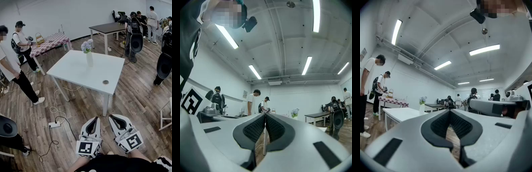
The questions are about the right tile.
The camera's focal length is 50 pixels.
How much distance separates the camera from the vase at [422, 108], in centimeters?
roughly 66.5cm
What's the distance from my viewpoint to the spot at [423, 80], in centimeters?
roughly 356.5cm
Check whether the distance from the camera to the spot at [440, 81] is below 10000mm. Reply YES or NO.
YES
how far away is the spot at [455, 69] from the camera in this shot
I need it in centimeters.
roughly 418.7cm
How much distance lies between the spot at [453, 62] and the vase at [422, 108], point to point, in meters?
roughly 3.455m
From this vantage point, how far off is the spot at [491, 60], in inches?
roughly 92.7in
